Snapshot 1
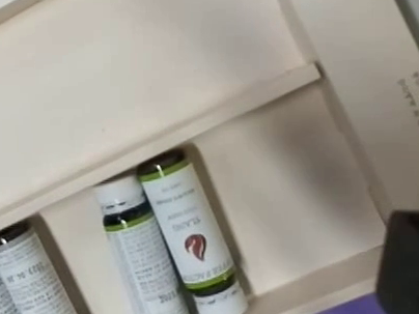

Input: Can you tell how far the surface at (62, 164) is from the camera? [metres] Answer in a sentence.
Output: The depth at the surface at (62, 164) is 0.352 meters.
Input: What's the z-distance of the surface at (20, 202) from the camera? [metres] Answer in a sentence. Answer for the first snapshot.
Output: The surface at (20, 202) lies at roughly 0.346 meters from the camera.
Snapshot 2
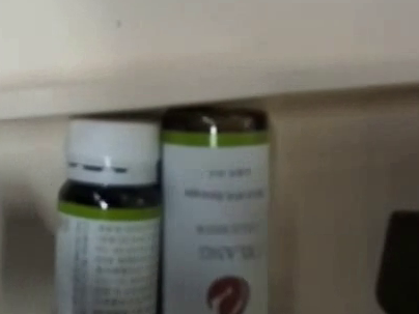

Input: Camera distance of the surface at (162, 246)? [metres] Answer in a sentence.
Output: Measured from the camera, the surface at (162, 246) is 0.175 meters away.
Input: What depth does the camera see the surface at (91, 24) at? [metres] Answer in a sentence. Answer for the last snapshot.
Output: Measured from the camera, the surface at (91, 24) is 0.178 meters away.
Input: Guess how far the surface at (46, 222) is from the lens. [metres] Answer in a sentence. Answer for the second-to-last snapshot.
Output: Measured from the camera, the surface at (46, 222) is 0.359 meters away.
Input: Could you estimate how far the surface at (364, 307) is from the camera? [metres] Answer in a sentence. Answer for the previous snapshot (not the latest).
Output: Seen from the camera, the surface at (364, 307) lies at a depth of 0.374 meters.
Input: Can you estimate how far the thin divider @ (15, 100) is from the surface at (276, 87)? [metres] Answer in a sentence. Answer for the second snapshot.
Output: The thin divider @ (15, 100) lies at a distance from the surface at (276, 87) of about 0.056 meters.
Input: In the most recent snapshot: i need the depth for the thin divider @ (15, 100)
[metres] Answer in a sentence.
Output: Along the camera's viewing axis, the thin divider @ (15, 100) is 0.156 meters out.
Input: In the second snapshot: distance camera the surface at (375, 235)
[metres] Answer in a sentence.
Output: The surface at (375, 235) is at a depth of 0.201 meters.
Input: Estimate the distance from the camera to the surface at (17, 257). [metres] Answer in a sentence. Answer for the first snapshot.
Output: The depth of the surface at (17, 257) is 0.339 meters.
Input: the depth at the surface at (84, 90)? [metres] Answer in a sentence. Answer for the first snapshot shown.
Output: Relative to the camera, the surface at (84, 90) sits at a depth of 0.347 meters.
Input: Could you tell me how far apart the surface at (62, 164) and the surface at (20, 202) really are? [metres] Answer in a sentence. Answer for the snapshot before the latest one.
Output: The surface at (62, 164) and the surface at (20, 202) sit about 0.027 meters from each other.
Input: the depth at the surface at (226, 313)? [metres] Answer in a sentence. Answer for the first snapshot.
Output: The depth of the surface at (226, 313) is 0.349 meters.
